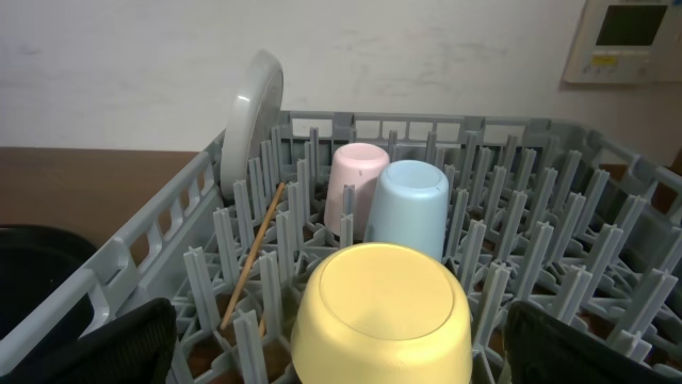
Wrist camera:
- Left or right of the gripper: the pink cup?
(1) right
(2) left
- 1
- distance gripper fingertips→the yellow bowl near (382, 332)?
(1) 0.309 m
(2) 0.097 m
(3) 0.173 m
(4) 0.055 m
- 2
- How far off is the pink cup from whoever took this picture?
(1) 1.378 m
(2) 0.342 m
(3) 0.687 m
(4) 0.171 m
- 2
